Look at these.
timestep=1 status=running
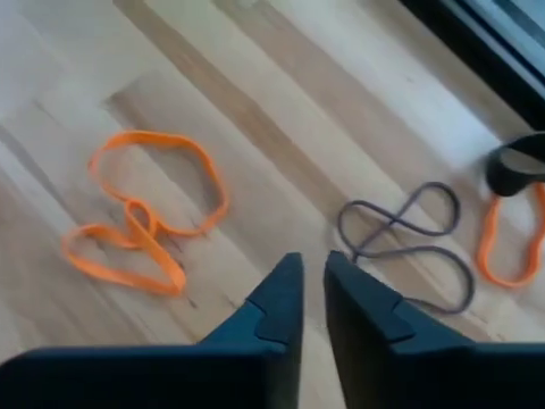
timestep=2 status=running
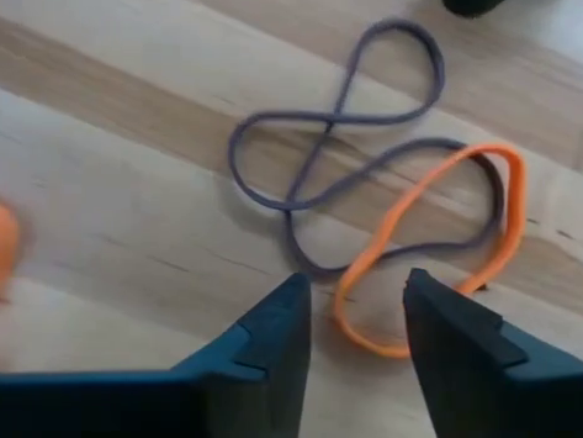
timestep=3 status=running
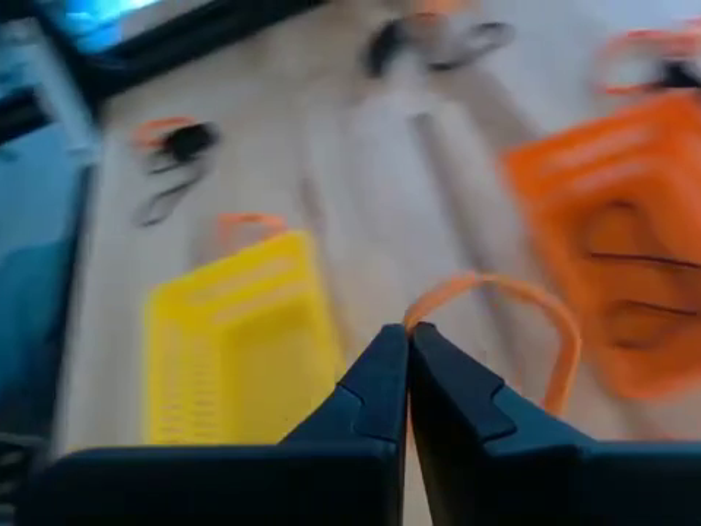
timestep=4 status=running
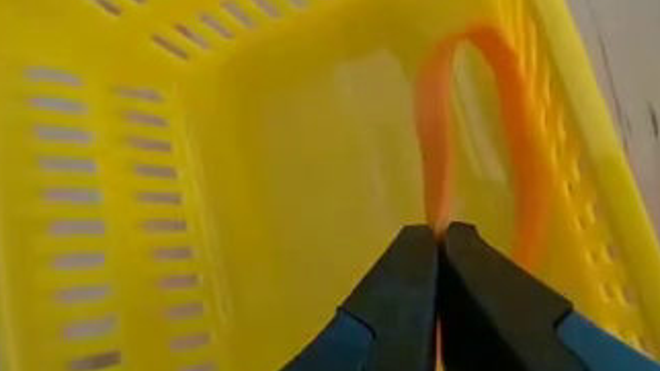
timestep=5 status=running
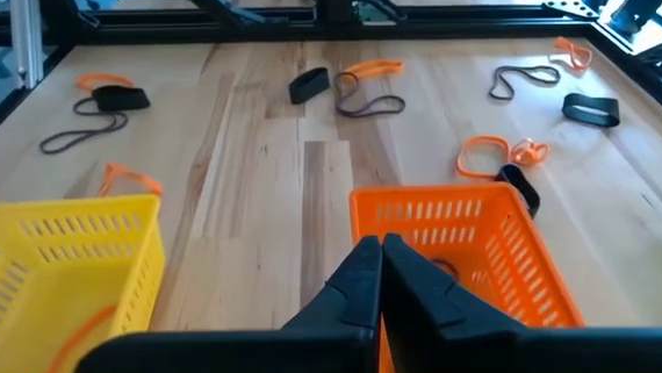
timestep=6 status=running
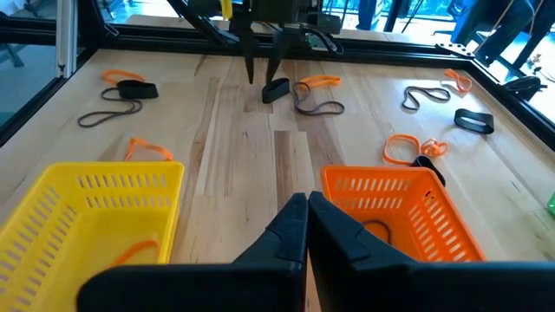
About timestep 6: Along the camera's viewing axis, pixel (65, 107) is 37.7 cm out.
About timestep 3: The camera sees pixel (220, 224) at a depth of 40.0 cm.
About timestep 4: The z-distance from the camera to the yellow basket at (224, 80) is 17.7 cm.
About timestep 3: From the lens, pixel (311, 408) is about 29.0 cm away.
